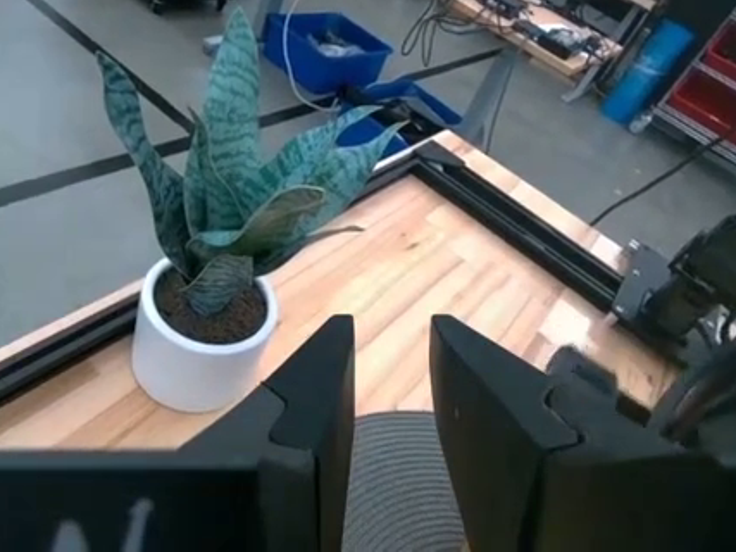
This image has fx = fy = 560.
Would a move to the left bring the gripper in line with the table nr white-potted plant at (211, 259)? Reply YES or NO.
YES
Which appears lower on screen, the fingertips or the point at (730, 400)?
The point at (730, 400).
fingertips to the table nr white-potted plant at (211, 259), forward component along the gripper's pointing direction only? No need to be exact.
Roughly 22 centimetres.
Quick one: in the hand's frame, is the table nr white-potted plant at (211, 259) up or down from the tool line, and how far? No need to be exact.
Down: 7 centimetres.
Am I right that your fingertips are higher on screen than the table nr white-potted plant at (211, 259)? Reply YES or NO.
NO.
